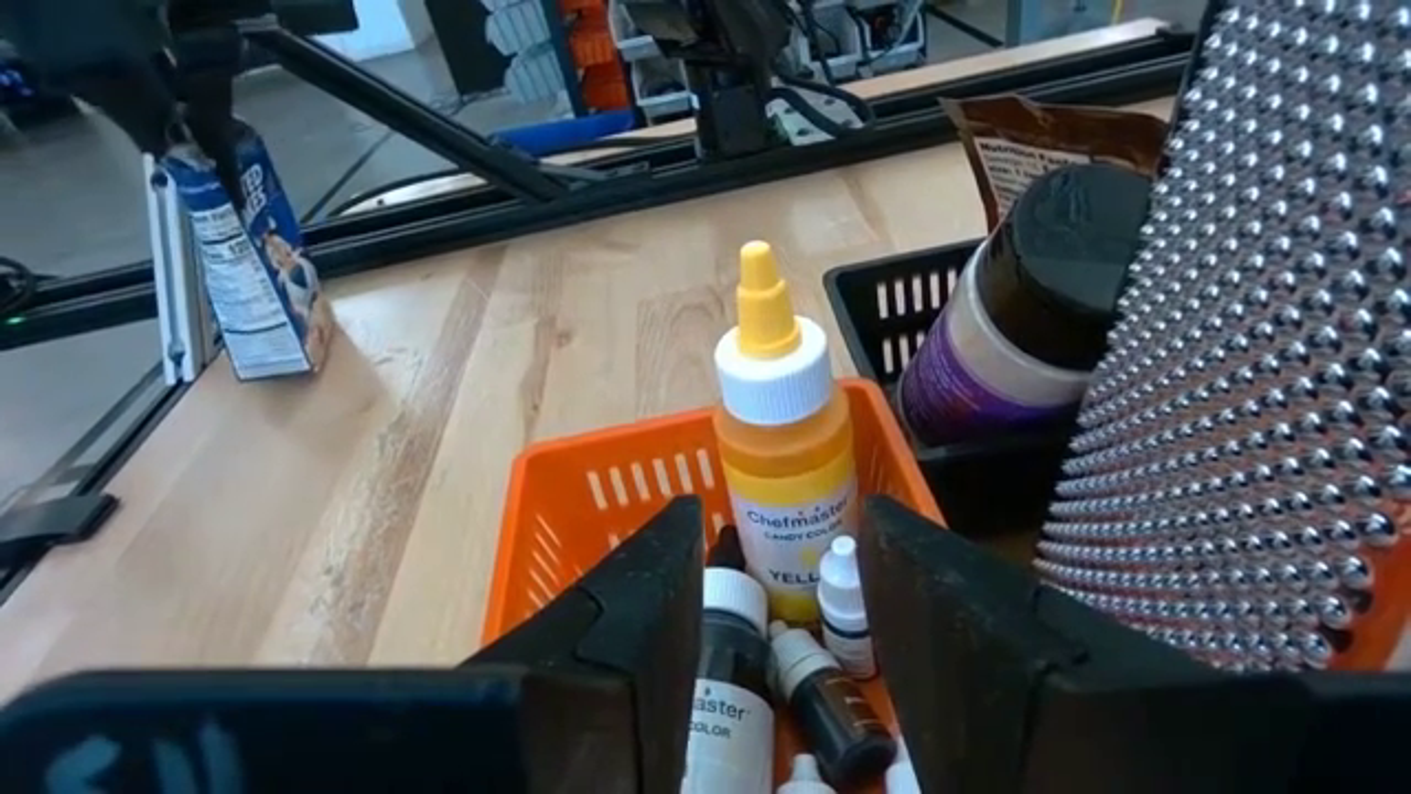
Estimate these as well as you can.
### To grasp the yellow squeeze bottle at (x=777, y=451), what opening width is needed?
Approx. 3.3 centimetres.

### Of the brown packet at (x=1054, y=135) and the dark purple-labelled jar at (x=1028, y=298), which sits deeper in the scene?
The brown packet.

### Estimate the camera's range to the yellow squeeze bottle at (x=777, y=451).
Approx. 17.1 centimetres.

